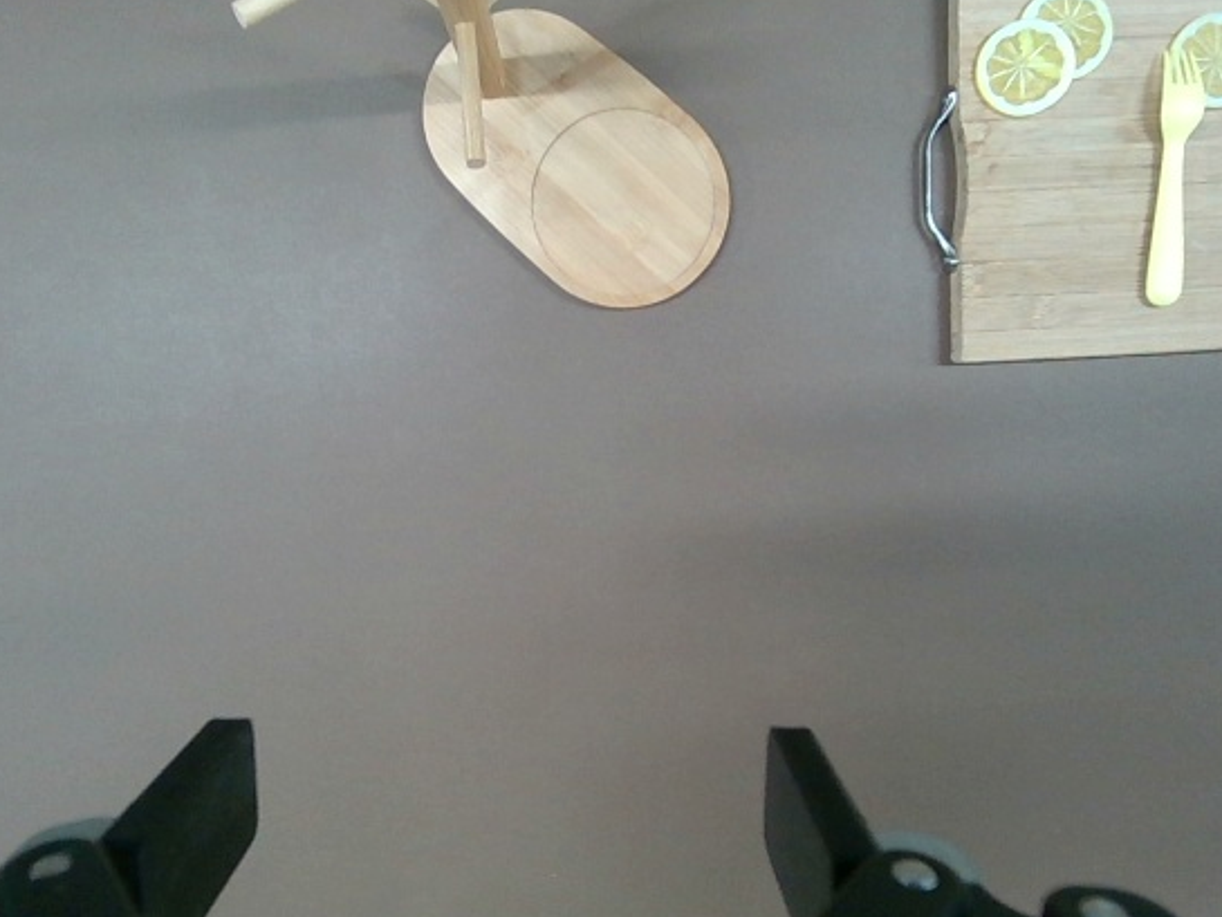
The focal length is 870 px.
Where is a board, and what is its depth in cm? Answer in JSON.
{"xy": [1057, 184], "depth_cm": 55.6}
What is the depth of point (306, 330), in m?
0.581
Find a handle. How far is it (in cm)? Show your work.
Position in the image: (1167, 245)
Edge pixels: (1164, 144), (1164, 306)
Span in pixels = 306 - 144 = 162 px
Real span ~ 10.2 cm
Distance from the camera = focal length * real span / span in pixels = 870 * 10.2 / 162 = 54.8 cm
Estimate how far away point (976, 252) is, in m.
0.561
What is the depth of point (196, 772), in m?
0.129
